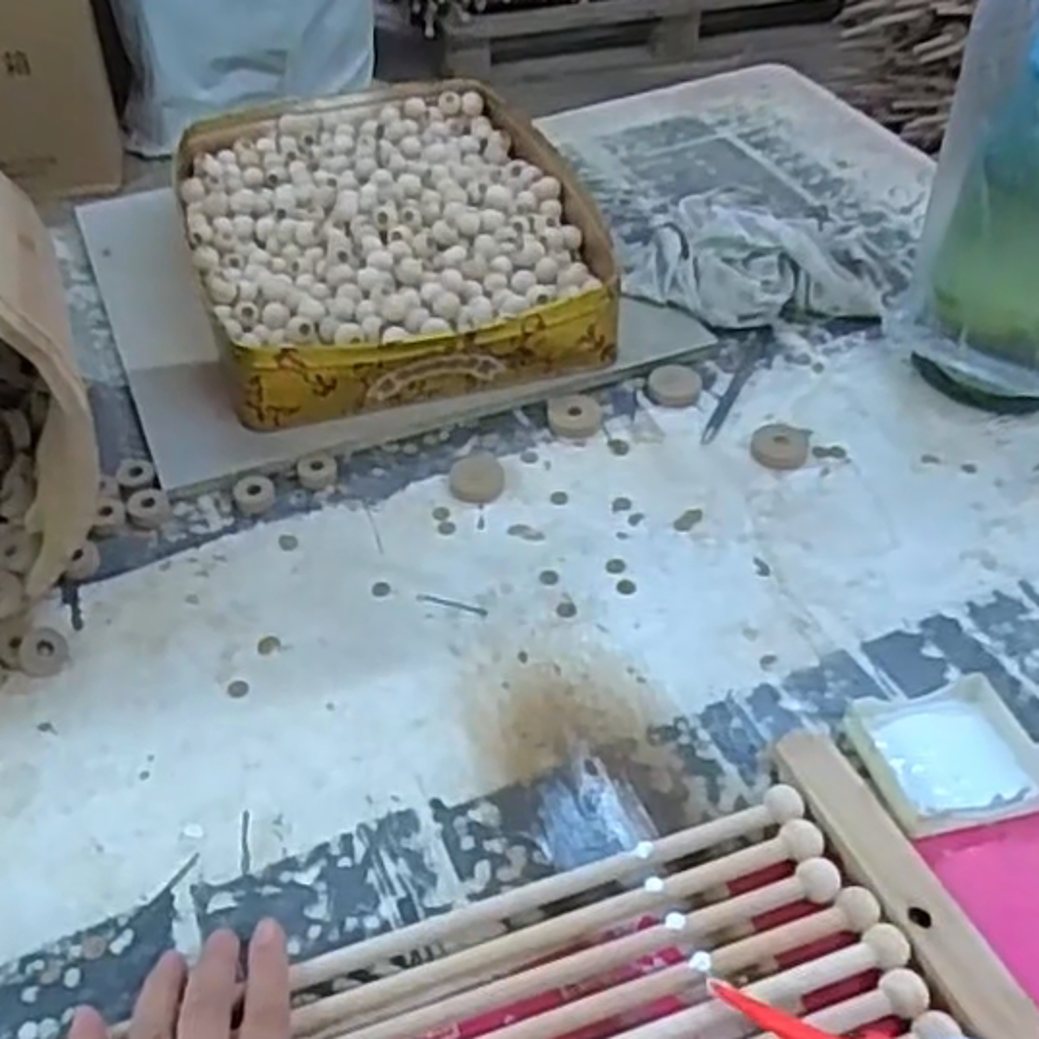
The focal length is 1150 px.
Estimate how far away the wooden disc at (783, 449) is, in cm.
73.7
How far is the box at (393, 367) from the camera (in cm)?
89.1
